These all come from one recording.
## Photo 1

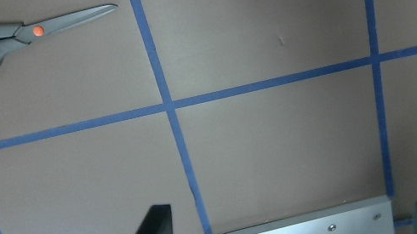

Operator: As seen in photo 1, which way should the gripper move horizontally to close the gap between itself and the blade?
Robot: left
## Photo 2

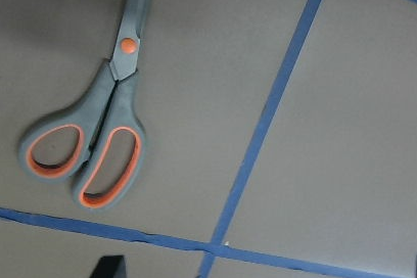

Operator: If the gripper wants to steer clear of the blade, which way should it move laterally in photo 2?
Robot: right
